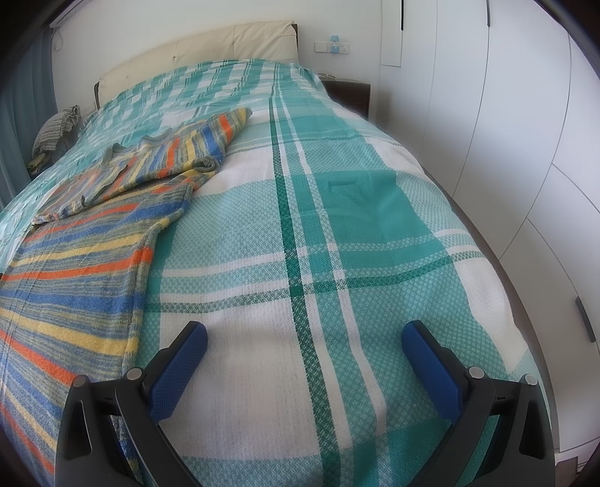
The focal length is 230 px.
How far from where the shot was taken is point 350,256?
111mm

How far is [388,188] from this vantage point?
0.154m

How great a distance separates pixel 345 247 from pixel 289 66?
1519 millimetres

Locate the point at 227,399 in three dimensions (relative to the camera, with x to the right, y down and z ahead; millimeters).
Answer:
(-27, 53, 70)

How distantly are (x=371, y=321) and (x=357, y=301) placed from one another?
0.036 ft

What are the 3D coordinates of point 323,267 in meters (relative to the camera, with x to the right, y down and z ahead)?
(0.010, 0.005, 0.107)

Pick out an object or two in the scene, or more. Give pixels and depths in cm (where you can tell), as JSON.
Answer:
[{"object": "green-and-white plaid bedspread", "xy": [337, 232], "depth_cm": 12.2}, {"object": "striped knit sweater", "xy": [86, 258]}, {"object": "cream headboard", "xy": [195, 52]}]

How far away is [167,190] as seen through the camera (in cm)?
16.0

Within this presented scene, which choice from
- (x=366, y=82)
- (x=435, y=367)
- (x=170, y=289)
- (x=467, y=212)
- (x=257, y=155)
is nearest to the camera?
(x=435, y=367)

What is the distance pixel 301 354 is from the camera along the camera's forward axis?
0.081 metres

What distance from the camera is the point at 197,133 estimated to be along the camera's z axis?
24.3 cm

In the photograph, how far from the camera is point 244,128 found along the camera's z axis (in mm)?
255

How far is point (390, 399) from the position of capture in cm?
6.7

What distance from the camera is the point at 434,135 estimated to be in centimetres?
91.8

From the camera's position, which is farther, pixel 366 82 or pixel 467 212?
pixel 366 82

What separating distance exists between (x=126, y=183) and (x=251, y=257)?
8.43 inches

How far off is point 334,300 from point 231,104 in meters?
0.529

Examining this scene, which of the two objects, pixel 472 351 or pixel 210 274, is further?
pixel 210 274
